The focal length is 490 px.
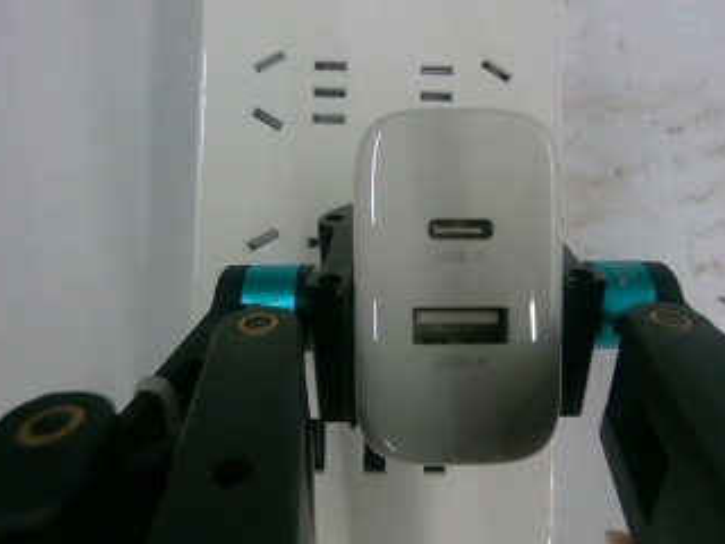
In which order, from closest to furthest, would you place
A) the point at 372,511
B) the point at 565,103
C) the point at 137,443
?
the point at 137,443
the point at 372,511
the point at 565,103

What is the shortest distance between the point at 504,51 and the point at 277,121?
5.6 cm

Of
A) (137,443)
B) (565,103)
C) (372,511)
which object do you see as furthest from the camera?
(565,103)

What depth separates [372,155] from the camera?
0.08 meters

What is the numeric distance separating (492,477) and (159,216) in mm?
115

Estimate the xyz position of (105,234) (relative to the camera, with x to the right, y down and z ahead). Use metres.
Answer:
(-0.075, -0.011, 0.148)

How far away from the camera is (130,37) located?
149 mm

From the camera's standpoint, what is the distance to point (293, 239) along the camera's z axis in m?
0.12

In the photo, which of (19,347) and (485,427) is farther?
(19,347)

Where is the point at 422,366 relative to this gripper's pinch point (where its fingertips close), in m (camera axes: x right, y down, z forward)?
(-0.006, 0.008, -0.027)

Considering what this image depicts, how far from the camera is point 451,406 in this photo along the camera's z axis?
8.5cm

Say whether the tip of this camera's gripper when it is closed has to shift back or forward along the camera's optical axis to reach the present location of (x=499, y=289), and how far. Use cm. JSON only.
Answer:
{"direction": "back", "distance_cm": 3.0}

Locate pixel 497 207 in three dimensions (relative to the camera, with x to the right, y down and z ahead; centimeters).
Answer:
(2.3, -1.1, 8.1)

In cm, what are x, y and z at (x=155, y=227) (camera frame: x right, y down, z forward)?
(-6.0, -1.3, 14.8)

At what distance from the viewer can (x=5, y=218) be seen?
0.490ft

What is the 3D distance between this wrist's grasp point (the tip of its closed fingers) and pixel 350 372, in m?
0.03

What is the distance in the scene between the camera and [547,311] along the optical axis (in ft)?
0.27

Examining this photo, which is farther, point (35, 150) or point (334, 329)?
point (35, 150)

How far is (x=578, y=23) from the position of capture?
14.4 cm

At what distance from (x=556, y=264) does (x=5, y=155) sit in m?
0.16

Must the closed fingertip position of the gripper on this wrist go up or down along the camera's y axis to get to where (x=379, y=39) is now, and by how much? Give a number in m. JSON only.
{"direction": "up", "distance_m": 0.063}

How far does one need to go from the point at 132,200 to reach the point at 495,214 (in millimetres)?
112

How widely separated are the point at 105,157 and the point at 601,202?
14.8 cm

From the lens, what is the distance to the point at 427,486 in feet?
0.37

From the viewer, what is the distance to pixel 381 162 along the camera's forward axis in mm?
83

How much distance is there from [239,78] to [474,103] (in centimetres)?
5.6

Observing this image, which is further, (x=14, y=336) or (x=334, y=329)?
(x=14, y=336)
